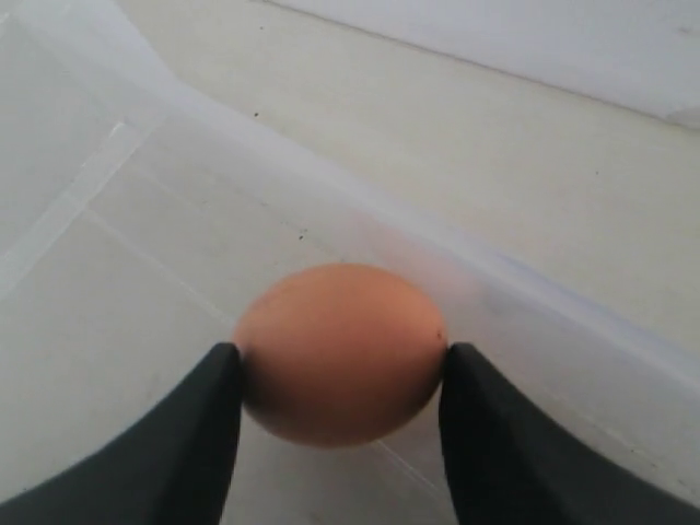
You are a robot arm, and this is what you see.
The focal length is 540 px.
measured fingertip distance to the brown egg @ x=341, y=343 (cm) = 1.1
